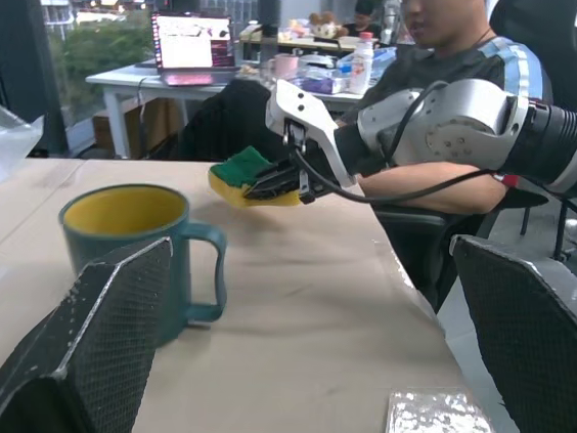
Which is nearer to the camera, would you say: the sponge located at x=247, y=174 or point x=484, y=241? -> Point x=484, y=241
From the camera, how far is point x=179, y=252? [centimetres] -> About 26cm
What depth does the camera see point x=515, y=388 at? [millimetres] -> About 74mm
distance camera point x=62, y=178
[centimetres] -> About 52cm
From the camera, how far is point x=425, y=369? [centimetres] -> About 27cm
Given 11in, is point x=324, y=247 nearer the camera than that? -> No
